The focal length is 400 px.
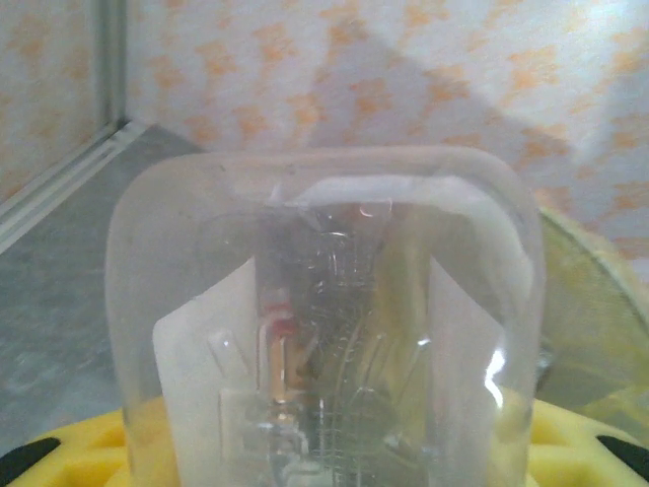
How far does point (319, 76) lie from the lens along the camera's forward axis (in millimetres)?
523

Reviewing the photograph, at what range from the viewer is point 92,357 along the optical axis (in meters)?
0.427

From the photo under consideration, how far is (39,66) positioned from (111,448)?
22.67 inches

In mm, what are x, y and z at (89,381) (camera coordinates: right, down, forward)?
(-240, 144, 414)

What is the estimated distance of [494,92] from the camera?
0.473m

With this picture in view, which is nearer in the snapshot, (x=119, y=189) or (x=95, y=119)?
(x=119, y=189)

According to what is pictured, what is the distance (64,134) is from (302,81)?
1.190 ft

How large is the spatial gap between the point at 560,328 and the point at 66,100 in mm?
691

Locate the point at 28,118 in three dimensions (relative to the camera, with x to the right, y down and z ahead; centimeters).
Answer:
(-37.2, -16.2, 50.6)

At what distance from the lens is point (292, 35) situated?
0.496 m

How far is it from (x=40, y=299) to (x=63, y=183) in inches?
7.38

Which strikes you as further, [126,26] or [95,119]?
[95,119]

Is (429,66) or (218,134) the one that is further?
(218,134)

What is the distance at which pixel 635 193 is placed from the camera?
50.5 cm

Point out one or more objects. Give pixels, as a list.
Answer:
- clear bottle (325, 294)

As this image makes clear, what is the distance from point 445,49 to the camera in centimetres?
45.6

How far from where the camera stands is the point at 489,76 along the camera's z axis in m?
0.462

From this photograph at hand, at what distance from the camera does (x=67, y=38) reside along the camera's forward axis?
49.9 cm
